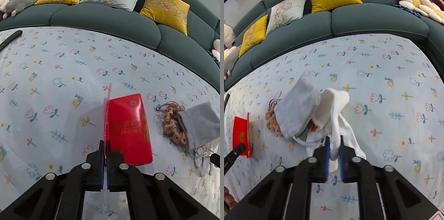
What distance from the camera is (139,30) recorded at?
529 millimetres

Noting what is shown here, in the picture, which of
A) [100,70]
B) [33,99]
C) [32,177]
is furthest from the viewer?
[100,70]

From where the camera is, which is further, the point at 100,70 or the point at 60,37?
the point at 60,37

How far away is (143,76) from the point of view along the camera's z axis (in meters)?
0.22

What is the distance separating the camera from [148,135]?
4.90 inches

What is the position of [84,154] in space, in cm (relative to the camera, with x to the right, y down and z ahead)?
(-3.1, 5.3, 12.8)

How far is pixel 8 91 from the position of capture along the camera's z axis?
0.14 metres

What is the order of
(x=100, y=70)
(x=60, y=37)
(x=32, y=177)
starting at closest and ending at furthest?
(x=32, y=177) → (x=100, y=70) → (x=60, y=37)

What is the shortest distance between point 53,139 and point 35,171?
0.05 metres

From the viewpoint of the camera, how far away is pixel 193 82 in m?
0.26

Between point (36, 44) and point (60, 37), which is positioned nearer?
point (36, 44)

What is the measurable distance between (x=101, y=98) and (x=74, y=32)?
221mm

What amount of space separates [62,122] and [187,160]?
0.678ft

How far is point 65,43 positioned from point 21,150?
0.23 m

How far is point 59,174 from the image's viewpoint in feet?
0.36

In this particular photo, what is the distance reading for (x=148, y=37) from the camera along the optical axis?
0.54 meters

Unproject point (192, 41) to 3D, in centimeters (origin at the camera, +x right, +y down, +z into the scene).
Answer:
(67.7, -56.3, 63.8)

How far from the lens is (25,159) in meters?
0.10

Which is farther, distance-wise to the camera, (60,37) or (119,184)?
(60,37)

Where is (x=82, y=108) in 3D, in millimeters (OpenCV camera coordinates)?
(-37, -3, 157)

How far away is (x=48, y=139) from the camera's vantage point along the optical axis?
0.413 ft

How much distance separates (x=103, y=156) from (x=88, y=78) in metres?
0.13

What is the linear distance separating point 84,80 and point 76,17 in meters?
0.62
